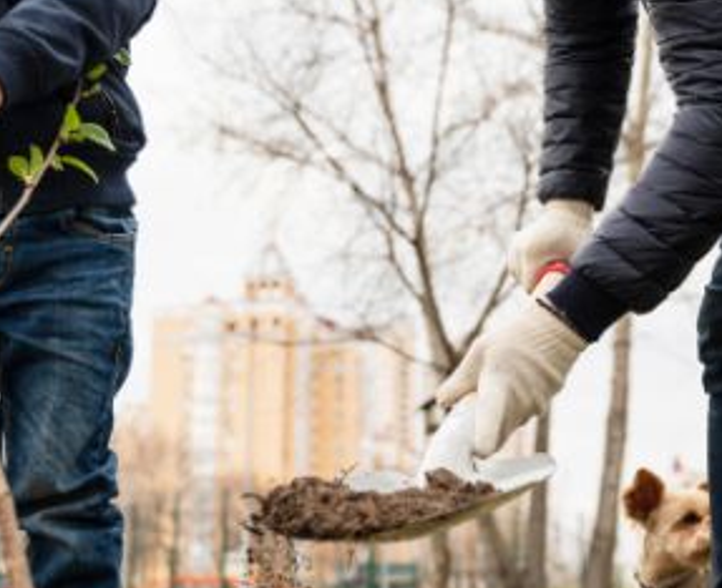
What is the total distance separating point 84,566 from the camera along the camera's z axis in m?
2.69

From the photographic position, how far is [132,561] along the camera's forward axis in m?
30.3

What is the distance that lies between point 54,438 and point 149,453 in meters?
52.5

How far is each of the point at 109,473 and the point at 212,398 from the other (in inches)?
2358

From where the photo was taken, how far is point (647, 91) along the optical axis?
1676 centimetres

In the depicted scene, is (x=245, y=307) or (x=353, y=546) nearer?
(x=353, y=546)

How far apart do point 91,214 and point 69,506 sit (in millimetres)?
592

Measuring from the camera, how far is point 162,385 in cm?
6633

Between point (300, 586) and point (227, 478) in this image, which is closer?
point (300, 586)

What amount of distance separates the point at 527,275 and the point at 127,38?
1058 mm

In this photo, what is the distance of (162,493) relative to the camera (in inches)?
1955

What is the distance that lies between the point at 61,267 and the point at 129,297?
0.55 ft

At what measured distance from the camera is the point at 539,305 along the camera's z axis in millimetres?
2516

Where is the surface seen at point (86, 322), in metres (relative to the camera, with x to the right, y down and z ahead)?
(-0.55, 0.06, 2.79)

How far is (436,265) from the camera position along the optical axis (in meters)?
15.8

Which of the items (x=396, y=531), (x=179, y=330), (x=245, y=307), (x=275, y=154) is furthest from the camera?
(x=179, y=330)

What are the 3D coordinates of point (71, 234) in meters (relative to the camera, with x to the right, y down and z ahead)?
(-0.59, -0.12, 2.82)

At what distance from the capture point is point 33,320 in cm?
277

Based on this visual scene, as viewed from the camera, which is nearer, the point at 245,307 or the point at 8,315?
the point at 8,315

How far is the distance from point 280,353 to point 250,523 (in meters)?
47.3

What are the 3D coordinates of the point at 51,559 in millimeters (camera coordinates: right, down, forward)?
(-596, 511, 2687)

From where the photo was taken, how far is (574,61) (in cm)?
336

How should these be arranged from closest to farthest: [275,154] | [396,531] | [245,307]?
[396,531] → [275,154] → [245,307]
